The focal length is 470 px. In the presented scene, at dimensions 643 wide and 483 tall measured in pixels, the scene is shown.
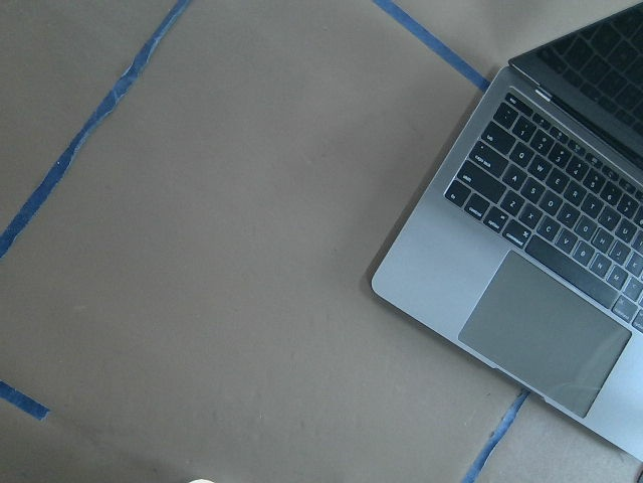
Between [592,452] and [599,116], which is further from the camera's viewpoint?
[592,452]

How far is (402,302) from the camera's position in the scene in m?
0.369

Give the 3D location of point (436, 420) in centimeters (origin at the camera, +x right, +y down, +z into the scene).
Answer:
(9.3, 14.3, 37.9)

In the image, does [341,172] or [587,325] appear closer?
[341,172]

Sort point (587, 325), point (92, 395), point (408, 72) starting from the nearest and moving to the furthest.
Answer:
point (92, 395)
point (408, 72)
point (587, 325)

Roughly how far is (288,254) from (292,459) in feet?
0.520

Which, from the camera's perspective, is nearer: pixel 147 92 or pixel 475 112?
pixel 147 92

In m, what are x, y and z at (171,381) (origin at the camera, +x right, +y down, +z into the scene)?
(-0.111, 0.101, 0.345)

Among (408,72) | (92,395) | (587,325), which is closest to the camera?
(92,395)

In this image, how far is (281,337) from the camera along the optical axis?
0.357m

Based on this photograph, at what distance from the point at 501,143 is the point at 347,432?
0.262 m

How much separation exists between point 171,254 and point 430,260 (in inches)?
7.84

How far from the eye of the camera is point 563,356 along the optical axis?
0.393 m

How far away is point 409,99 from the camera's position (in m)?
0.370

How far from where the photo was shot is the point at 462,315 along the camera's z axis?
1.240ft

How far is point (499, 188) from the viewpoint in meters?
0.379

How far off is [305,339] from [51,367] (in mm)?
183

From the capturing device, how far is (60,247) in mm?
331

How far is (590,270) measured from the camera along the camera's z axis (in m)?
0.395

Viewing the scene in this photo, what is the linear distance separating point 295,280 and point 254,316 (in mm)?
41

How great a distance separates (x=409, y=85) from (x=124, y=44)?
215mm

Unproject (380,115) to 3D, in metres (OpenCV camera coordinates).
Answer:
(0.046, -0.101, 0.366)

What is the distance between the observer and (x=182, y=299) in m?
0.345
